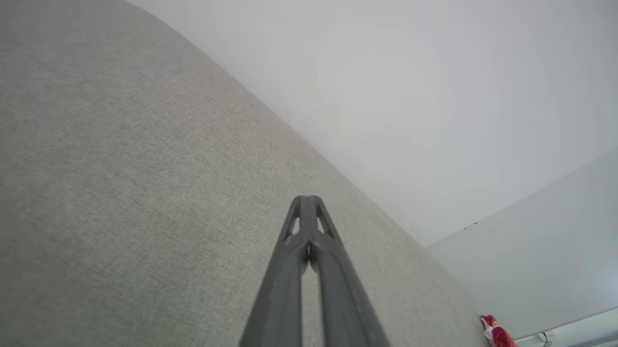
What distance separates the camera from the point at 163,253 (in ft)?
0.523

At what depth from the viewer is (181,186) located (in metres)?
0.197

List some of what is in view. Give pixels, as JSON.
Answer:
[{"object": "garment", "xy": [497, 334]}]

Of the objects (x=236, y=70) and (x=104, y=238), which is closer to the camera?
(x=104, y=238)

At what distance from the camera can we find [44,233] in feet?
0.413

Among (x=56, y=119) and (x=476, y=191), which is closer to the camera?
(x=56, y=119)

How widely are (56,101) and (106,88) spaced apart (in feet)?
0.146

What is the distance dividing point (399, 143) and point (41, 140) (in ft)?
2.200

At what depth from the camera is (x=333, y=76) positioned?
56.4 centimetres

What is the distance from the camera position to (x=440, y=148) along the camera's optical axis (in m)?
0.645

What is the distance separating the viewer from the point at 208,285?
0.545 ft

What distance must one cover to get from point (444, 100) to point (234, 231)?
23.07 inches

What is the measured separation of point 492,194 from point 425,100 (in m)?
0.420

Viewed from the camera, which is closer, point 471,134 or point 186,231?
point 186,231

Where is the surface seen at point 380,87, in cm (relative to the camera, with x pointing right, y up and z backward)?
(18.6, 19.4, -56.6)

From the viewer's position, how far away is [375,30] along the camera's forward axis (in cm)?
49.4

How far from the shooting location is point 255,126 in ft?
1.078

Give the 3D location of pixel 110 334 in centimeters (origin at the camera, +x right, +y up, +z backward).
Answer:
(-10.6, -9.3, -12.2)
